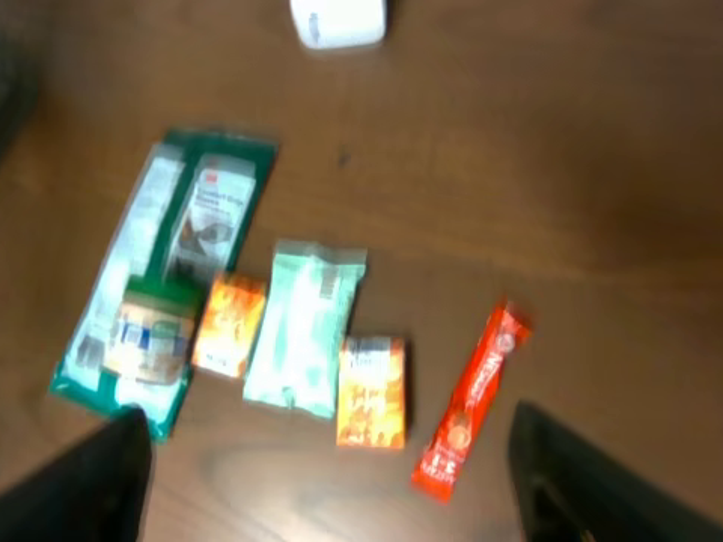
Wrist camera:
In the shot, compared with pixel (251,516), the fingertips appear higher.
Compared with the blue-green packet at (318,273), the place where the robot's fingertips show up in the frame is lower.
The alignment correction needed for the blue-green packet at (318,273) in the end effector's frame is 0.6 cm left and 11.1 cm down.
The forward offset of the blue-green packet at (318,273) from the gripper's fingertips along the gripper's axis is 31.8 cm.
